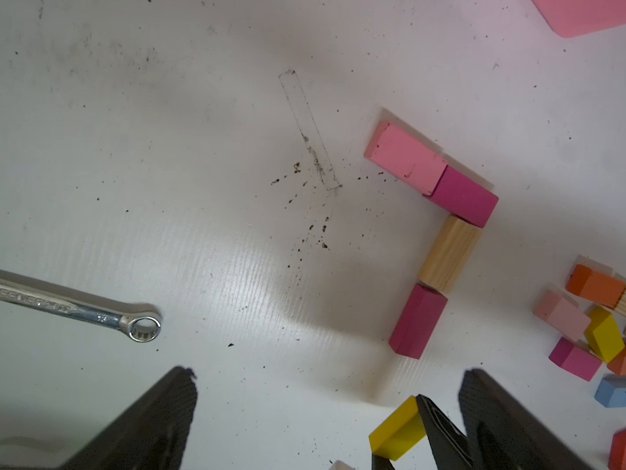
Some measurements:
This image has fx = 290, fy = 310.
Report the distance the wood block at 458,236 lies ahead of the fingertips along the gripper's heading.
15.4 centimeters

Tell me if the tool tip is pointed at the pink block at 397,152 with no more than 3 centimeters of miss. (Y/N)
N

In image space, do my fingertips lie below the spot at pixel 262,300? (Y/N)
Y

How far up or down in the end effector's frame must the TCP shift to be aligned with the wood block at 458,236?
Down 3.9 centimeters

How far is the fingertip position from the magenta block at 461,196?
19.2 centimeters

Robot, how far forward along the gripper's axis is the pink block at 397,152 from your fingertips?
15.2 centimeters

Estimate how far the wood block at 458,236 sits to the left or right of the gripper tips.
Right 11.0 centimeters

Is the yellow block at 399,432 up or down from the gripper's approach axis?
Down

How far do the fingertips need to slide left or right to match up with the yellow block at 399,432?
Right 5.5 centimeters

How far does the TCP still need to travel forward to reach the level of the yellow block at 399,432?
7.2 centimeters

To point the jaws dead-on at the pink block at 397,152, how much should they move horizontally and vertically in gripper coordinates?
Right 5.0 centimeters and up 2.9 centimeters

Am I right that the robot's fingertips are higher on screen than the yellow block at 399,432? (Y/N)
Y

